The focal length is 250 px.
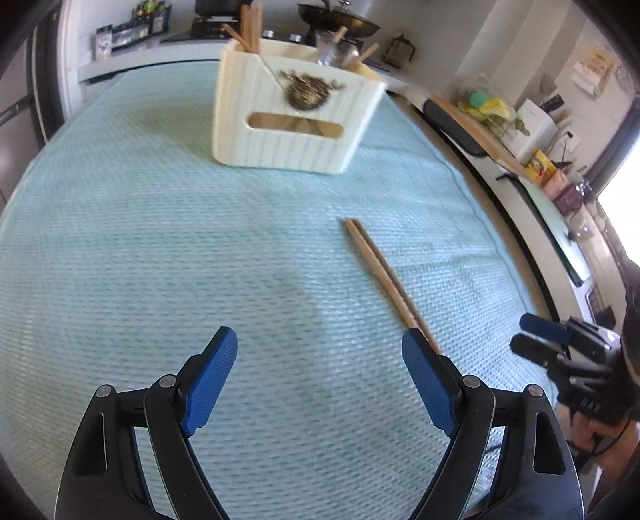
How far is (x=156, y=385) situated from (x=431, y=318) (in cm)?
21.7

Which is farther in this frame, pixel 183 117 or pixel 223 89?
pixel 183 117

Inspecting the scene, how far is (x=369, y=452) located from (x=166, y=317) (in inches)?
6.65

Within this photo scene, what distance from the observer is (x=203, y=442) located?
11.0 centimetres

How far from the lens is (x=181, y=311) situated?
0.150 m

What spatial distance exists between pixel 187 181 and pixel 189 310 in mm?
136

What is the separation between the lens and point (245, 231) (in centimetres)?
20.0

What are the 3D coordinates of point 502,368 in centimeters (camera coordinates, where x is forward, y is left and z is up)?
(20.2, -20.8, -11.6)

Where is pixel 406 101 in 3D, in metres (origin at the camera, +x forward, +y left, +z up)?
(0.626, -0.281, 0.520)

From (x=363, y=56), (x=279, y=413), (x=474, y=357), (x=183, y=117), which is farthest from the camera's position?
(x=183, y=117)

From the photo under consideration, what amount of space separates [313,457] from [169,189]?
25.5 cm

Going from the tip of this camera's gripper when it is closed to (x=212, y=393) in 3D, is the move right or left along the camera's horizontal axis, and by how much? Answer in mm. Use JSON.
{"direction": "left", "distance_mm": 40}

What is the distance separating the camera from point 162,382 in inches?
2.57

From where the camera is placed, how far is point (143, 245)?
0.165m

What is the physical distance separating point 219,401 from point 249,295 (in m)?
0.078

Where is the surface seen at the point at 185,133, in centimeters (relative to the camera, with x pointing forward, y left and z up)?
(25.0, 16.9, 16.8)

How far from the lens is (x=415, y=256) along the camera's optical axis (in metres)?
0.247

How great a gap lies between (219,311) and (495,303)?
0.308m

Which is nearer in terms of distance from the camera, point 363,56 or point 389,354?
point 389,354

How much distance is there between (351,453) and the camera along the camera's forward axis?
129 millimetres

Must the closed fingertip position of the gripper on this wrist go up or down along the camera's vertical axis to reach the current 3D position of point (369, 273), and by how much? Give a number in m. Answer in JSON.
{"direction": "up", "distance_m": 0.027}

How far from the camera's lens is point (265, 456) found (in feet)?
0.380

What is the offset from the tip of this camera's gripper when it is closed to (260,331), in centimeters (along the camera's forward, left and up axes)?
(3.0, 3.9, -1.0)

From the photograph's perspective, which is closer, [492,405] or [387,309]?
[492,405]

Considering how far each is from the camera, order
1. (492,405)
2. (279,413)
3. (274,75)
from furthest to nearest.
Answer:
(274,75)
(279,413)
(492,405)

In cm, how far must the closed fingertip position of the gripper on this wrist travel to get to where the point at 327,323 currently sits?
4.8

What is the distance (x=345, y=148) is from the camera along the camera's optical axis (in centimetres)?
24.5
